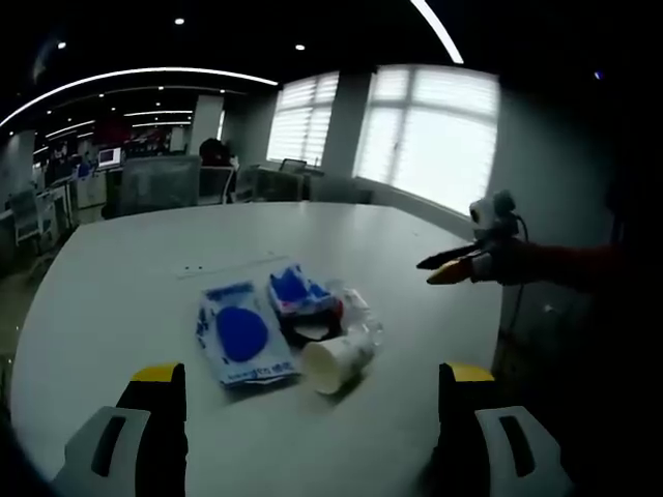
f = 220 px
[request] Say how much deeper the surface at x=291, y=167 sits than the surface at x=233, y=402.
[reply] 3.190 m behind.
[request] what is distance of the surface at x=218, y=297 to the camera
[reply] The surface at x=218, y=297 sits about 0.367 m away.
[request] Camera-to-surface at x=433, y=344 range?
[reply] 0.369 m, roughly.
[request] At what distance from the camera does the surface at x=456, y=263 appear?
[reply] Approximately 0.228 m.
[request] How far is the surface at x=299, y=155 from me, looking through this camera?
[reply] Roughly 3.721 m from the viewpoint.
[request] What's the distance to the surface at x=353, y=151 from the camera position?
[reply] The depth is 2.821 m.
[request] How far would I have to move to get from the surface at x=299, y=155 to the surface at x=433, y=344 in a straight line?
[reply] Estimated: 4.030 m.
